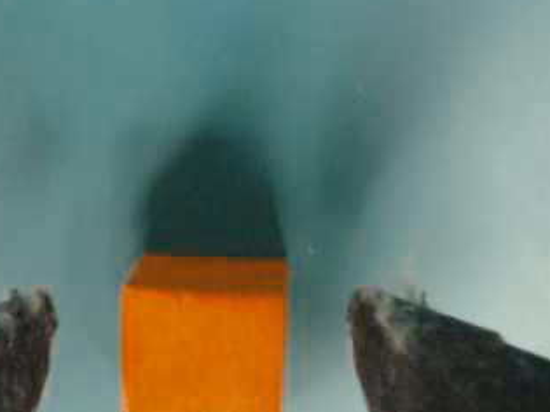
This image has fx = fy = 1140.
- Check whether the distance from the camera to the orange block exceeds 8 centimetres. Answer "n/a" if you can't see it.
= yes
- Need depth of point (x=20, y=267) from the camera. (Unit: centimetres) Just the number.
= 18.9
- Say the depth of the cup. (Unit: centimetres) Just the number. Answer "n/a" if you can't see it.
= n/a
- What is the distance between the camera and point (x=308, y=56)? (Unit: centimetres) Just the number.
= 18.2
